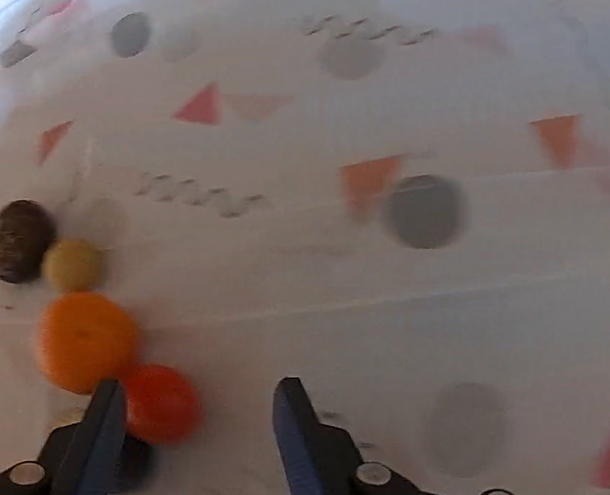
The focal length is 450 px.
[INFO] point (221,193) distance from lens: 18.5 centimeters.
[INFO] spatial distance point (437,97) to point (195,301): 13.3 centimeters.
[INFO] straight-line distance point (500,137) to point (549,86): 4.0 centimeters.
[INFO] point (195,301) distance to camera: 17.0 centimeters.
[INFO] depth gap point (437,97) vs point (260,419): 2.9 centimeters.
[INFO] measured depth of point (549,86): 16.5 centimeters.
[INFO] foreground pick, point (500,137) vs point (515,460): Point (515,460).
